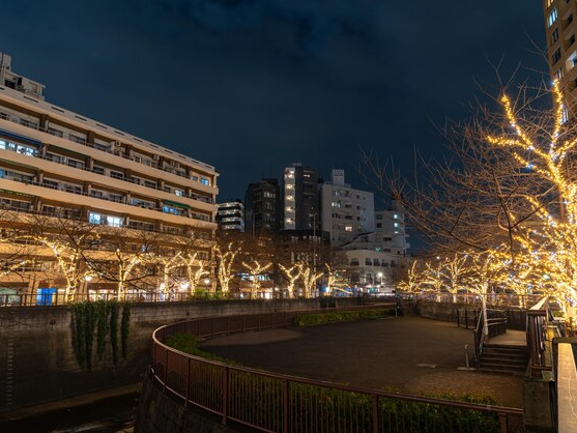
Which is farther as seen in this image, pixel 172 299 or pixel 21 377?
pixel 172 299

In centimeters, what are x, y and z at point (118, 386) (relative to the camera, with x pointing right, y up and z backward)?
(-959, -962, -2327)

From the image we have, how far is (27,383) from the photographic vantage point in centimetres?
1972

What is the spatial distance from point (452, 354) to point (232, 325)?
40.1ft

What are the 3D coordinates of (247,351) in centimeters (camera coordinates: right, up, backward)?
(-173, -564, -1724)

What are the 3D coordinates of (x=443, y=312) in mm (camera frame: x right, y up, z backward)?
(12677, -7815, -33801)

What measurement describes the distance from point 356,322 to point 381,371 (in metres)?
19.5

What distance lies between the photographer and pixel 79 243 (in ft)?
98.6

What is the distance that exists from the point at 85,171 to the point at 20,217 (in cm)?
983

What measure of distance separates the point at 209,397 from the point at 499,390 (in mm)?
7434

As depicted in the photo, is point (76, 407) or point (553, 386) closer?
point (553, 386)

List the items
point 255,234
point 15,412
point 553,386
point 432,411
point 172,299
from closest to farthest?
1. point 553,386
2. point 432,411
3. point 15,412
4. point 172,299
5. point 255,234

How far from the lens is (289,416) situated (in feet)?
24.7

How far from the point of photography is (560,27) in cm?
4512

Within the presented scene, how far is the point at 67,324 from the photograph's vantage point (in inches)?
858

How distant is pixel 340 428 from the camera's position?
6.99 metres

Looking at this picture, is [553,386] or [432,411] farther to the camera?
[432,411]

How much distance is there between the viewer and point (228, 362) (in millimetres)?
12809

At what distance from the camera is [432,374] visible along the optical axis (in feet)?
41.6

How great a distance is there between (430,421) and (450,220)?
4.76 metres

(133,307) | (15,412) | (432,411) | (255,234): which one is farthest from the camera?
(255,234)

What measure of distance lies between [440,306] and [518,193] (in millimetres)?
25777

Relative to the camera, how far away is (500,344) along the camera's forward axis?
47.2 feet
